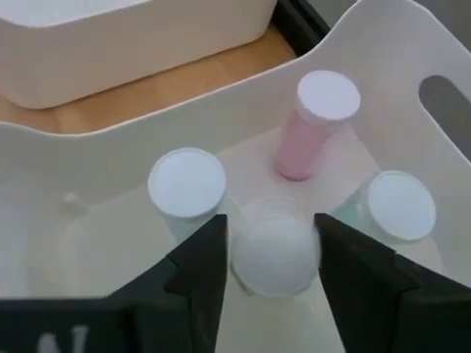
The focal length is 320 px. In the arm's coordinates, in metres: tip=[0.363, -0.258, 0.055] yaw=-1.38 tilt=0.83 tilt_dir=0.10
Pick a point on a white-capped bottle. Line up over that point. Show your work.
White-capped bottle: pixel (274, 249)
Spot straight below the gripper: (276, 231)
Error right in the image ≈ -0.003 m
Error up in the image ≈ -0.009 m
Image right, in the arm's axes = (cos(yaw), sin(yaw)) = (cos(-1.38), sin(-1.38)) = (0.190, -0.982)
Image up, in the arm's axes = (-sin(yaw), cos(yaw)) = (0.982, 0.190)
Move = error right × image right + error up × image up = -0.003 × (0.190, -0.982) + (-0.009) × (0.982, 0.190) = (-0.009, 0.001) m
Target = tip + move = (0.363, -0.258) + (-0.009, 0.001) = (0.354, -0.257) m
Distance to move = √((-0.009)² + 0.001²) = 0.009 m
Lined up before moving (within 0.02 m)? 0.009 < 0.02, so yes
